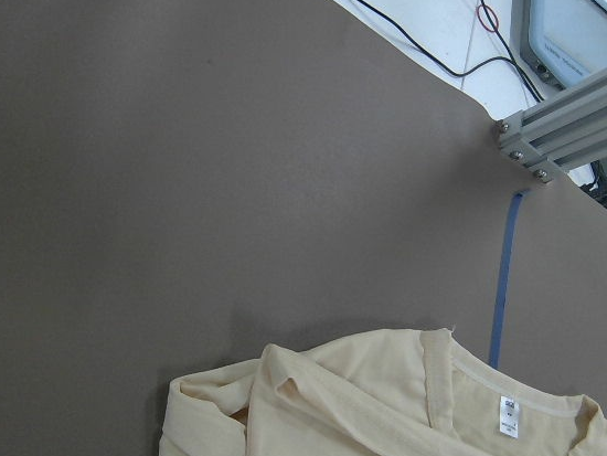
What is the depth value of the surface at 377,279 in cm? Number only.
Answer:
35.0
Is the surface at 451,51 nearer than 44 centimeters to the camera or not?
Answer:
nope
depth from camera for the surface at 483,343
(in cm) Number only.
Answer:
38.6
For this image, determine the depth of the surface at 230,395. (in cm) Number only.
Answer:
27.1
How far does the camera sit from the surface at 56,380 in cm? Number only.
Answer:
23.4
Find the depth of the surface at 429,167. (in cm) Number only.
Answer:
40.8
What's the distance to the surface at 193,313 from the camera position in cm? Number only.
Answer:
27.8
